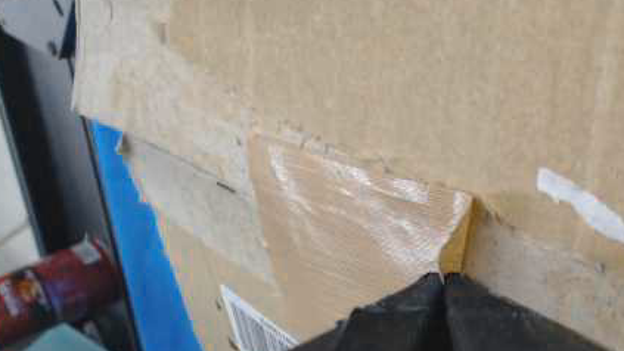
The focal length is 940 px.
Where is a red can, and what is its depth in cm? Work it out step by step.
Pixel: (71, 283)
Edge pixels: (29, 267), (54, 323)
Size in the image = sqrt((54 - 29)**2 + (323 - 267)**2) = 61 px
Real size ~ 4.8 cm
Depth = focal length * real size / size in the image = 940 * 4.8 / 61 = 74.0 cm
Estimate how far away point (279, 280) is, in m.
0.223
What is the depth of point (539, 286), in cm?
15.2
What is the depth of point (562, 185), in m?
0.139
